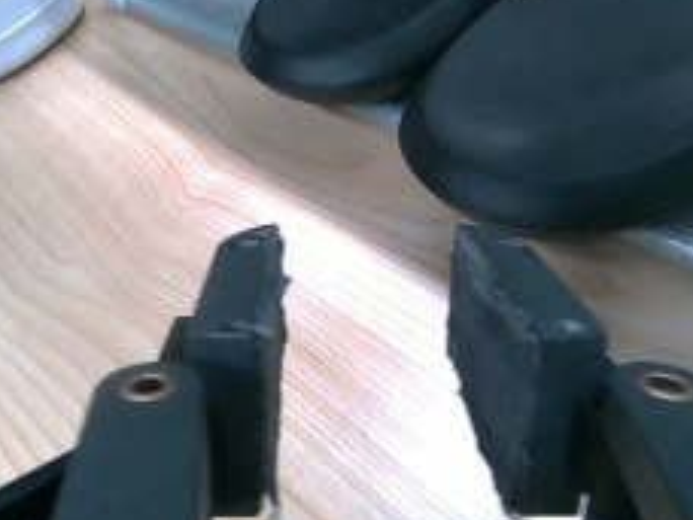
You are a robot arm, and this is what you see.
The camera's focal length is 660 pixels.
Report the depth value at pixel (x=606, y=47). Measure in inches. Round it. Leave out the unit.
7
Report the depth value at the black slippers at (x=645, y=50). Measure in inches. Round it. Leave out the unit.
7
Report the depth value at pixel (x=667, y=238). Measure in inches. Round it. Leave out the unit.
7
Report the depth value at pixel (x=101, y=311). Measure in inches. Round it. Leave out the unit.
9
